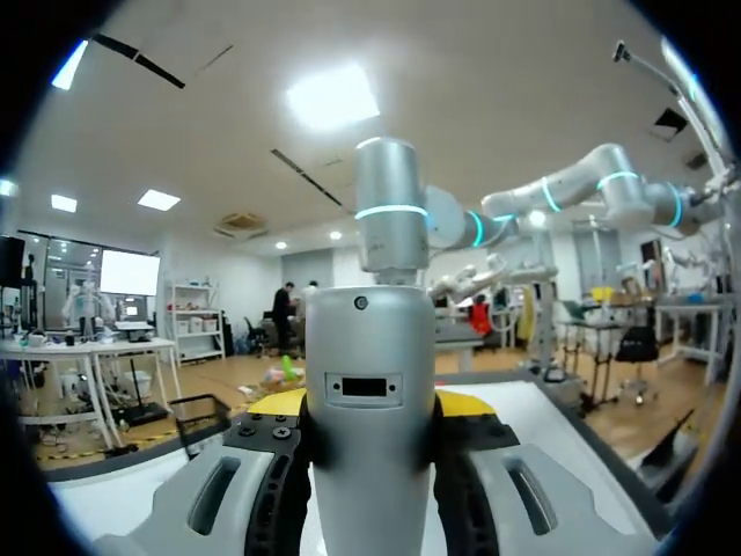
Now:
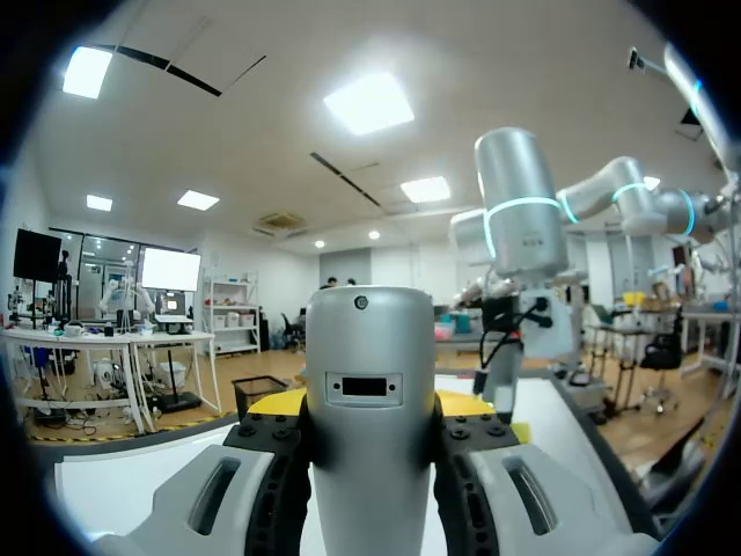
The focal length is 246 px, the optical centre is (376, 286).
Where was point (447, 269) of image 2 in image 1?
hidden
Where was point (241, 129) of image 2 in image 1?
[203, 124]
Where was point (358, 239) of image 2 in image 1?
[320, 239]
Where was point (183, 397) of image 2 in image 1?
[149, 409]
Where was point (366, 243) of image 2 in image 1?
[328, 244]
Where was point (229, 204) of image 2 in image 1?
[190, 204]
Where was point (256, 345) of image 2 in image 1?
[220, 351]
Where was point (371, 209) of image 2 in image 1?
[332, 208]
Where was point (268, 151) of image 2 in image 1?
[229, 147]
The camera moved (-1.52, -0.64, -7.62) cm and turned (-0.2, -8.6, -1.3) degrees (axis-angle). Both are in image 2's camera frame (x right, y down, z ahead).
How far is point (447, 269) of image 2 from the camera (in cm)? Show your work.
In image 1: hidden, so can't triangulate
Depth: about 529.6 cm
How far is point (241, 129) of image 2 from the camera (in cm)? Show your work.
In image 1: (203, 124)
Lens distortion: too large to triangulate
Depth: about 174.2 cm
